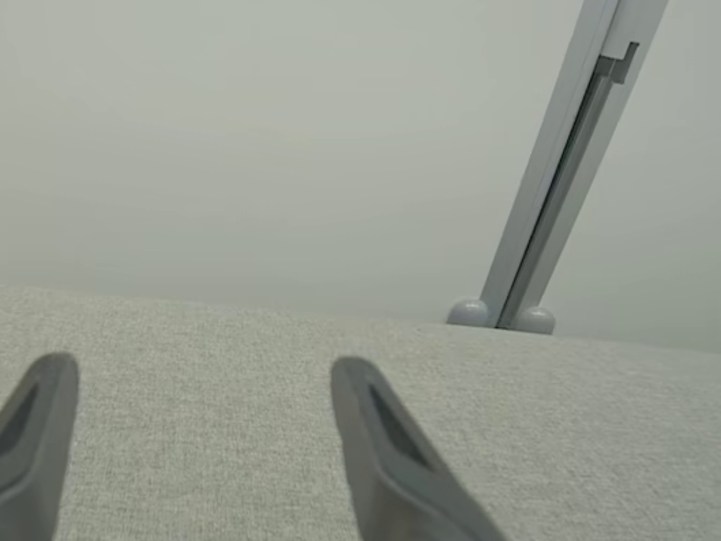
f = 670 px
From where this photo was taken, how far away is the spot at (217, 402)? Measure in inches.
Approximately 11.4 inches.
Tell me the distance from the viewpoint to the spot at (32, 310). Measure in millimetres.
Approximately 341 millimetres.
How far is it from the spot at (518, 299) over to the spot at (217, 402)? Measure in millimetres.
Approximately 520 millimetres.
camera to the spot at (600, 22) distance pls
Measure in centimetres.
Approximately 63.5 centimetres.
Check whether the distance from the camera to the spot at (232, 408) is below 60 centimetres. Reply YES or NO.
YES.
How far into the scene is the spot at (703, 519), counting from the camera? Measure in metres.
Approximately 0.284 metres.
